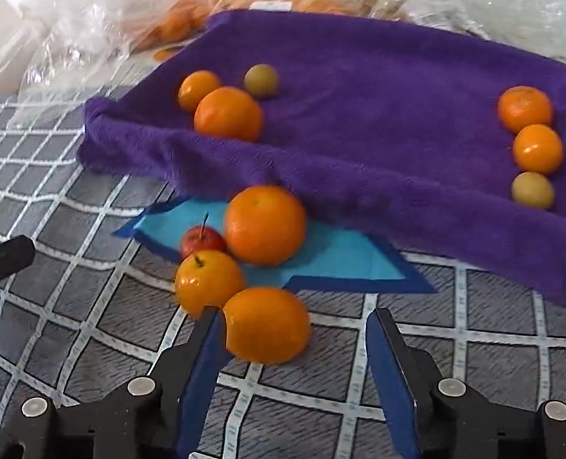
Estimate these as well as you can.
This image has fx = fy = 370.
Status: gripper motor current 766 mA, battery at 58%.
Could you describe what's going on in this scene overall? Several round fruits, mostly orange, are arranged in small groups on a dark checked cloth and a purple towel, with a flat blue shape lying under some of them. Dark gripper fingers reach in from the bottom of the view, and clear plastic bags sit in the background.
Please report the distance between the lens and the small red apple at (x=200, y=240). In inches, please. 6.9 in.
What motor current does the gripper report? The gripper reports a motor current of 766 mA.
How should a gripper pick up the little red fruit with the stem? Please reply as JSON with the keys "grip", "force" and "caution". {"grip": "close the fingers around the sides of the fruit, keeping clear of the stem", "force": "gentle", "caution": "avoid knocking the neighbouring fruit so that it doesn't roll away"}
